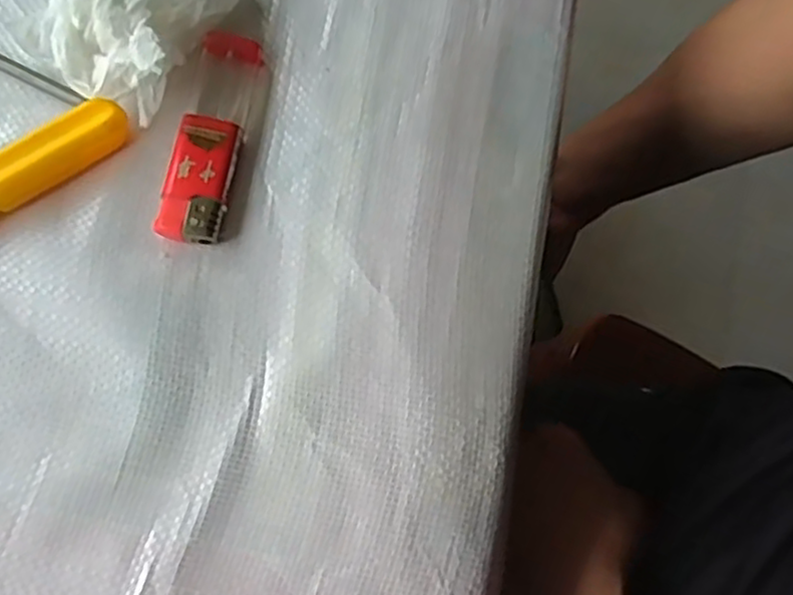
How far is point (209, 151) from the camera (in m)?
0.262
